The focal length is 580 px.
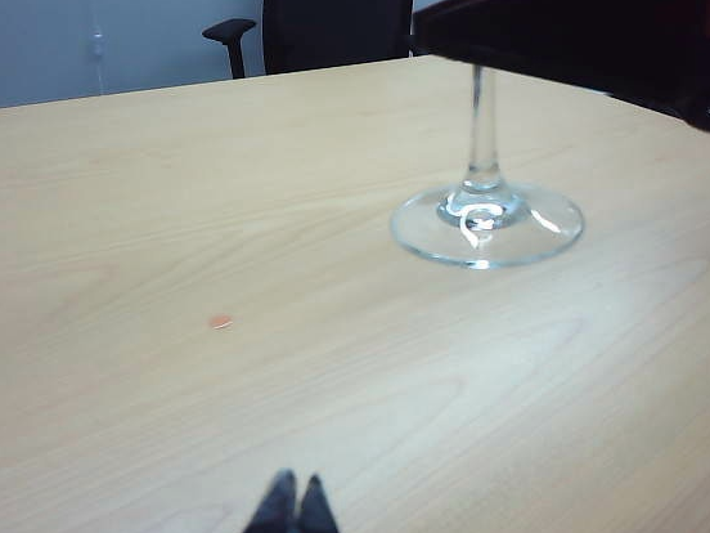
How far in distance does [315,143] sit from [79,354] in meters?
0.347

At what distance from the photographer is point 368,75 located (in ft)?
2.704

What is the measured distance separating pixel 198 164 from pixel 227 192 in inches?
2.62

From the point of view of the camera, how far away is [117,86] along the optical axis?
5.881 feet

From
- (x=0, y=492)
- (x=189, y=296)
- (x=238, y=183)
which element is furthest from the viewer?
(x=238, y=183)

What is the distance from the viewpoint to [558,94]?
79.4cm

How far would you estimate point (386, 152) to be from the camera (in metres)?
0.589

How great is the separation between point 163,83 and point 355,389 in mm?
1792

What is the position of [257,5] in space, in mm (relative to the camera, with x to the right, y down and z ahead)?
(-316, -850, 1908)

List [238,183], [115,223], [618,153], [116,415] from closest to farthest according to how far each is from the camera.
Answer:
1. [116,415]
2. [115,223]
3. [238,183]
4. [618,153]

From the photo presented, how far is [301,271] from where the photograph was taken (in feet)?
1.310

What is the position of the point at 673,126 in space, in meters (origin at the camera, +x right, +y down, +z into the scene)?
(0.383, -0.168, 0.704)

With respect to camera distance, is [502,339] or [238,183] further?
[238,183]

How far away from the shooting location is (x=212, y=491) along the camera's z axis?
252 mm

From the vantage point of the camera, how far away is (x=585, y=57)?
7.23 inches

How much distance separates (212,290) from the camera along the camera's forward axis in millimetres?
375

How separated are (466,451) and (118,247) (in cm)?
27.5

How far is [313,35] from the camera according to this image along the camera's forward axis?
173.7 centimetres

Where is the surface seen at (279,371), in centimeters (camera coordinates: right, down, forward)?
(-4.1, 5.7, 31.6)

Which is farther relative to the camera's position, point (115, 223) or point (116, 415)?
point (115, 223)

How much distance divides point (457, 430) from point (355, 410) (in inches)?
2.02

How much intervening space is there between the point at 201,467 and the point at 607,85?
223mm

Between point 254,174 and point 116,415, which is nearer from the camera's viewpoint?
point 116,415
